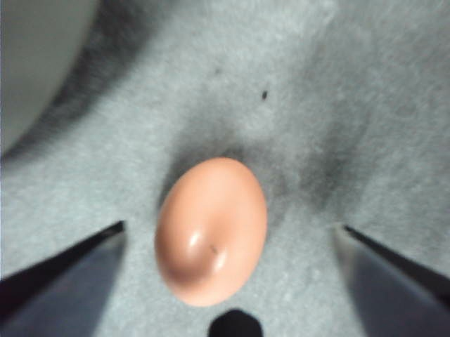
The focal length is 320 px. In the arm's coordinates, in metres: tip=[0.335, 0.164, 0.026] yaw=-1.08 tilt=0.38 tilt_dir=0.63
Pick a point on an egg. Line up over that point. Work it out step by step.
Egg: pixel (211, 230)
Where the gripper would land: (230, 228)
Offset right in the image ~ -0.006 m
Offset up in the image ~ 0.003 m
Image right, in the arm's axes = (cos(yaw), sin(yaw)) = (cos(-1.08), sin(-1.08)) = (0.471, -0.882)
Image up, in the arm's axes = (-sin(yaw), cos(yaw)) = (0.882, 0.471)
Move = offset right * image right + offset up * image up = -0.006 * (0.471, -0.882) + 0.003 * (0.882, 0.471) = (0.000, 0.007) m
Goal = tip + move = (0.335, 0.164) + (0.000, 0.007) = (0.335, 0.171) m
Distance to move = sqrt(0.000**2 + 0.007**2) = 0.007 m
Lined up to begin with (within 0.02 m)? 0.007 < 0.02, so yes
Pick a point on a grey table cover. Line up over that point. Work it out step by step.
Grey table cover: pixel (337, 105)
Where the gripper would land: (230, 228)
Offset right in the image ~ 0.048 m
Offset up in the image ~ 0.055 m
Image right, in the arm's axes = (cos(yaw), sin(yaw)) = (cos(-1.08), sin(-1.08)) = (0.471, -0.882)
Image up, in the arm's axes = (-sin(yaw), cos(yaw)) = (0.882, 0.471)
Move = offset right * image right + offset up * image up = 0.048 * (0.471, -0.882) + 0.055 * (0.882, 0.471) = (0.071, -0.016) m
Goal = tip + move = (0.335, 0.164) + (0.071, -0.016) = (0.406, 0.148) m
Distance to move = sqrt(0.071**2 + (-0.016)**2) = 0.073 m
Lined up to begin with (within 0.02 m)? 0.073 >= 0.02, so no
